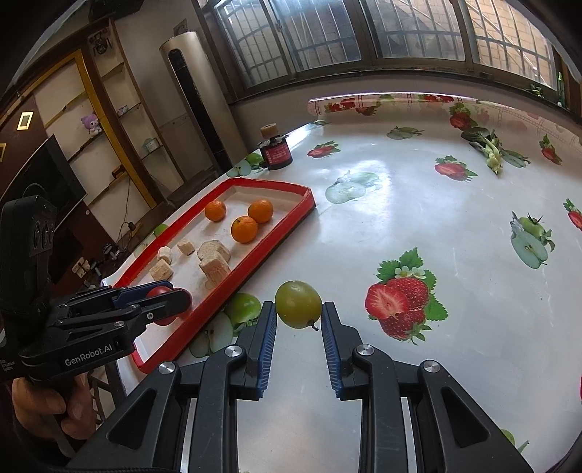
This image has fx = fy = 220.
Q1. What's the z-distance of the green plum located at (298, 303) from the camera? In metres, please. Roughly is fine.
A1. 0.11

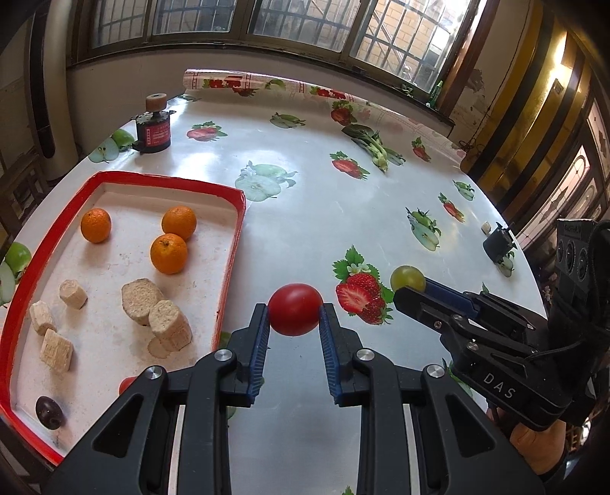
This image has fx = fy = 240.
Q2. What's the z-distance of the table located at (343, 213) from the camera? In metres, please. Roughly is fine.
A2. 0.31

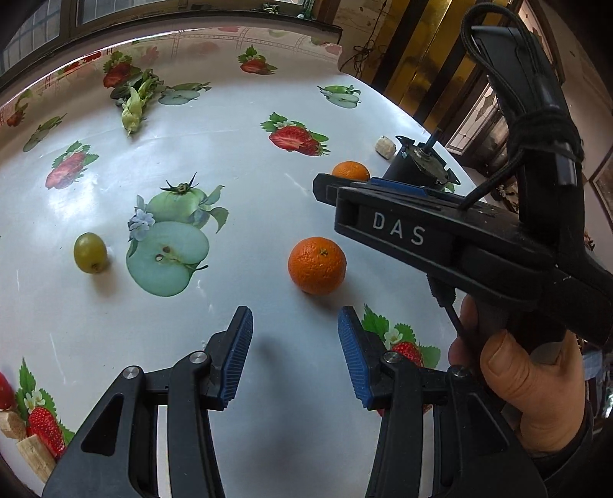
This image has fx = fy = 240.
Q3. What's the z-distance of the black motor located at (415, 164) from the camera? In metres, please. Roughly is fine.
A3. 0.18

